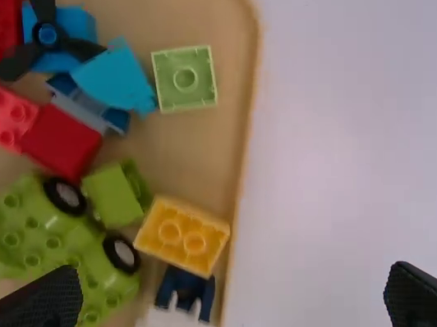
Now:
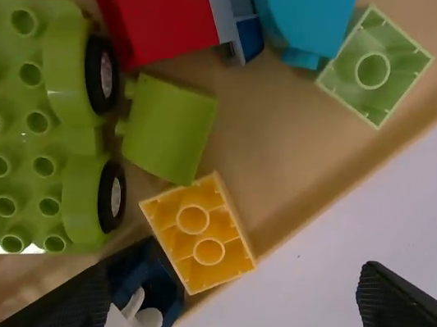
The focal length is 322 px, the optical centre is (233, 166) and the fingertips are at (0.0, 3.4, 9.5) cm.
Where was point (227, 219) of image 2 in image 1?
[188, 217]
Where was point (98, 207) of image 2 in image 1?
[115, 265]
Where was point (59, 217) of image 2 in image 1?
[101, 285]
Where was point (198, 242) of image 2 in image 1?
[184, 243]
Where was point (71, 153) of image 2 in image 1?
[80, 247]
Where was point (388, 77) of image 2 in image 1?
[197, 73]
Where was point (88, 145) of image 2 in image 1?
[86, 236]
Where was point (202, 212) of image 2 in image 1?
[171, 225]
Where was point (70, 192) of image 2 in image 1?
[95, 268]
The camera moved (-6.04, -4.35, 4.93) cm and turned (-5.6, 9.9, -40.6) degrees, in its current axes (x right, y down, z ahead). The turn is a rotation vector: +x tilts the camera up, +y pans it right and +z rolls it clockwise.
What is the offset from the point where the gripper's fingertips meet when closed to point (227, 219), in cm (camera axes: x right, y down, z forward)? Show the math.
In image 1: (188, 217)
Lens distortion: small
Without the rotation = (188, 217) rotated by (5.6, -9.9, 40.6) degrees = (121, 127)
Disparity in x = 121 - 227 = -106 px
Pixels from centre = 121 - 233 = -112 px
Depth = (focal length * move right - pixels from centre * move ahead) / disparity = (322 * (-6.04) - (-112) * 4.93) / (-106) = (-1944.88 - (-552.16)) / (-106) = -1392.72 / (-106) = 13.1 cm
Right of the camera = (x - centre x) * depth / focal length = (227 - 233) * 13.1 / 322 = -0.2 cm
Down from the camera = (y - centre y) * depth / focal length = (219 - 166) * 13.1 / 322 = 2.2 cm
From the fingertips = (right, down, depth) - fingertips = (-0.2, 2.2, 13.1) - (0.0, 3.4, 9.5) = (-0.2, -1.2, 3.6) cm
Between the fingers? no
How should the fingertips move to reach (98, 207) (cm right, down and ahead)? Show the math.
In image 1: (115, 265)
Lens distortion: small
Without the rotation = (115, 265) rotated by (5.6, -9.9, 40.6) degrees = (24, 114)
Disparity in y = 114 - 207 = -93 px
Pixels from centre = 114 - 166 = -52 px
Depth = (focal length * move down - pixels from centre * move ahead) / disparity = (322 * (-4.35) - (-52) * 4.93) / (-93) = (-1400.7 - (-256.36)) / (-93) = -1144.34 / (-93) = 12.3 cm
Right of the camera = (x - centre x) * depth / focal length = (98 - 233) * 12.3 / 322 = -5.2 cm
Down from the camera = (y - centre y) * depth / focal length = (207 - 166) * 12.3 / 322 = 1.6 cm
From the fingertips = (right, down, depth) - fingertips = (-5.2, 1.6, 12.3) - (0.0, 3.4, 9.5) = (-5.2, -1.8, 2.8) cm
Between the fingers? no
